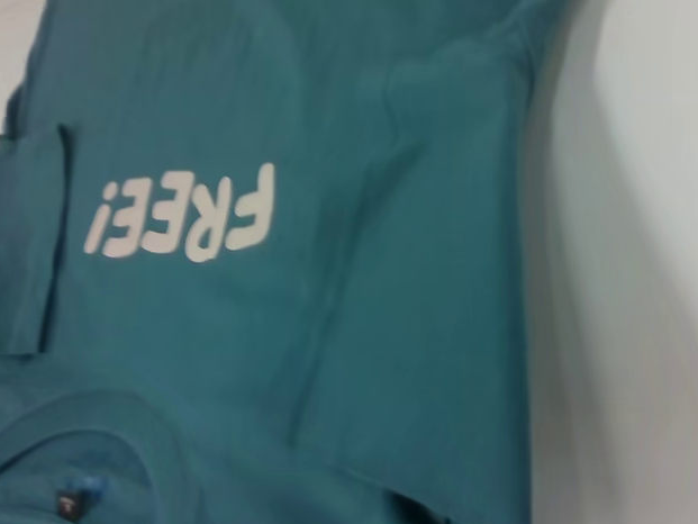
The surface at 621,348 from the surface at 409,24, distance? 194 mm
The surface at 596,450 from the surface at 627,154, distance? 111 mm
The surface at 59,89 from the surface at 540,297, distance? 471 mm
Give the depth of the surface at 627,154 relative to the camera. 262 mm
